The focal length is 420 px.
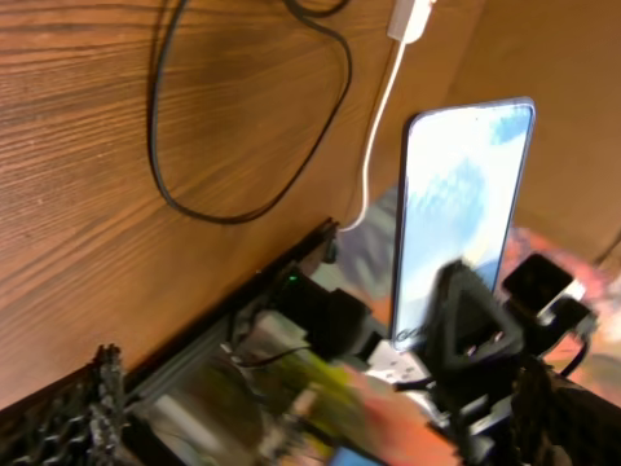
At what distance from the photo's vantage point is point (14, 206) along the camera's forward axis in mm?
235

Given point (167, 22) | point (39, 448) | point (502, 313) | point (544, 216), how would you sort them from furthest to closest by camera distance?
point (544, 216) → point (502, 313) → point (167, 22) → point (39, 448)

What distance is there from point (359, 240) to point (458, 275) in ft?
2.801

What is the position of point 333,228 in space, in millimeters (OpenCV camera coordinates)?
(37, -7, 677)

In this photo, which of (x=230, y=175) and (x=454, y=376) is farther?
(x=230, y=175)

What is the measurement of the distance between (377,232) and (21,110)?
37.89 inches

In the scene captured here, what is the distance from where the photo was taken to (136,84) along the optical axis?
0.257 m

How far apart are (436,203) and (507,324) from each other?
10.7 cm

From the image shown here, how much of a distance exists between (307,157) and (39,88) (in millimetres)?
318

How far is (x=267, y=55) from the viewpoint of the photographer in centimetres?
34.1

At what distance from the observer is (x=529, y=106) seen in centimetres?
21.5

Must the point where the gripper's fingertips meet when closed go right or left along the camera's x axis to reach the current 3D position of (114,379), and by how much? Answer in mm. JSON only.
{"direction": "left", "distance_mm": 45}

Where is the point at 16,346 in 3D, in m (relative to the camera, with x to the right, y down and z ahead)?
(-0.199, 0.077, 0.289)

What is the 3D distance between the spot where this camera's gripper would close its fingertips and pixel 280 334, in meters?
0.501

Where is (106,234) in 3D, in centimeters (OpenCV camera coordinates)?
(-14.4, 0.1, 30.3)

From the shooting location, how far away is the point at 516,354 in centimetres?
28.1

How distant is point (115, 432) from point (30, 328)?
9.67 inches

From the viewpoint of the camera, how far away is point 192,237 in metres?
0.392

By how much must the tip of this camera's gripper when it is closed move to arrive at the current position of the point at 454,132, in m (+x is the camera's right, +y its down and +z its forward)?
(0.071, -0.085, 0.116)

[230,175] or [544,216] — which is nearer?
[230,175]

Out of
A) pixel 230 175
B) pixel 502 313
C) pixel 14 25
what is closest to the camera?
pixel 14 25

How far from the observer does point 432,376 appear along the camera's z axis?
0.922 feet

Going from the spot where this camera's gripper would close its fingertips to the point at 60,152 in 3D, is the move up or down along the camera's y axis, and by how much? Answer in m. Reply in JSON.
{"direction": "up", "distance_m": 0.079}

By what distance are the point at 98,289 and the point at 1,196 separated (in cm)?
11.8

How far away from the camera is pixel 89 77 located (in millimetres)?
231

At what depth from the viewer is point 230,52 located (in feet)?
1.008
